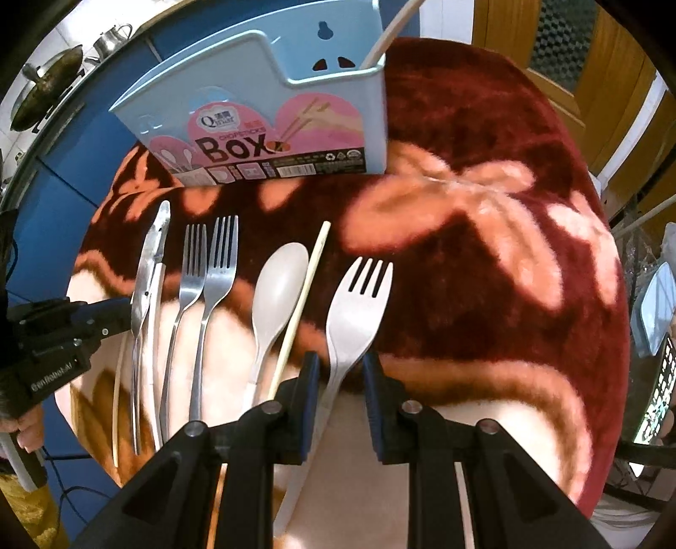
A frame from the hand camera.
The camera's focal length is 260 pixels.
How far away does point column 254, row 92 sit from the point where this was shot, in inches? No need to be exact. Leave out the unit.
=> 4
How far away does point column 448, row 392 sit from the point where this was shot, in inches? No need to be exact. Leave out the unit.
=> 4
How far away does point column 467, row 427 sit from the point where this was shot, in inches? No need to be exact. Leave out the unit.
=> 3
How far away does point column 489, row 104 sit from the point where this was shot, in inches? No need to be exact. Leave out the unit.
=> 6
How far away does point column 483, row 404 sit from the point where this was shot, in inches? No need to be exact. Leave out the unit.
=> 4
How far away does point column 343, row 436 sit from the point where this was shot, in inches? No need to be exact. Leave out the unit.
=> 4
